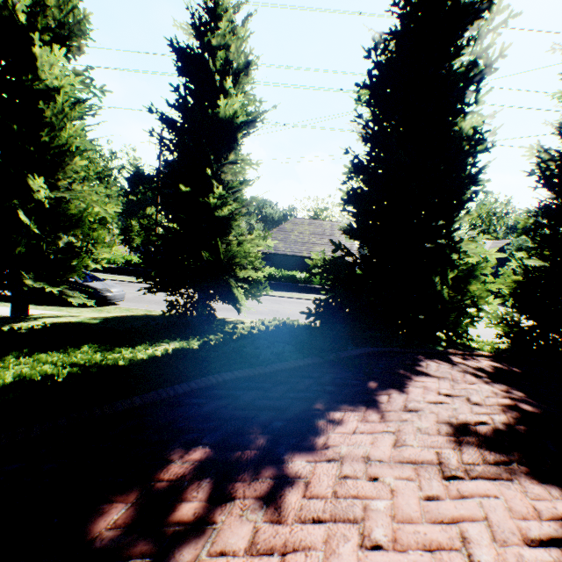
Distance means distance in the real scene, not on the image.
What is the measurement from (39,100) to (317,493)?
10.8m

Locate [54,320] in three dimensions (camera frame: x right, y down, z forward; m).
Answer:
(-6.13, 1.06, 7.62)

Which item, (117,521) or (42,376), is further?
(42,376)

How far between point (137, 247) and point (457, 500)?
7.44 m

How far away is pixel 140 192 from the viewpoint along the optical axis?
76750 mm

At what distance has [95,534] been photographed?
1491 millimetres

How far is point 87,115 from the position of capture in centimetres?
834

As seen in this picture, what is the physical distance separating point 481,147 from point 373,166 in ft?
8.32

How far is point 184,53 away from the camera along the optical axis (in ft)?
23.3

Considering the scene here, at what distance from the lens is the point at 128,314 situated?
8633 millimetres

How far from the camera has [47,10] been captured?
287 inches

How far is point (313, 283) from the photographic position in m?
26.2

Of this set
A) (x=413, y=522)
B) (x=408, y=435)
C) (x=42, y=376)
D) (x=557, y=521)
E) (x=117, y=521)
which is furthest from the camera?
(x=42, y=376)

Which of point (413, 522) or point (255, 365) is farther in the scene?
point (255, 365)

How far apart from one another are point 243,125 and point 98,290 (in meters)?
10.1

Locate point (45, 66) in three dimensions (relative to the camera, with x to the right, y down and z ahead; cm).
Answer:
(-655, -596, 780)

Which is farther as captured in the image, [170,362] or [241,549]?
[170,362]

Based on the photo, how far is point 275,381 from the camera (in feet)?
11.5

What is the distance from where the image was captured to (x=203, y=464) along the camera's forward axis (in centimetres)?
205

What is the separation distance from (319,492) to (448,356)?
192 inches

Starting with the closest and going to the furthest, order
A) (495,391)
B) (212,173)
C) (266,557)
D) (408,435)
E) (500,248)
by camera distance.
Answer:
1. (266,557)
2. (408,435)
3. (495,391)
4. (212,173)
5. (500,248)

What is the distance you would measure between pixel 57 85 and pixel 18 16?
2110mm

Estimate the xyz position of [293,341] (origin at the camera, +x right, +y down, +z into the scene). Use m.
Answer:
(0.22, 1.03, 4.82)
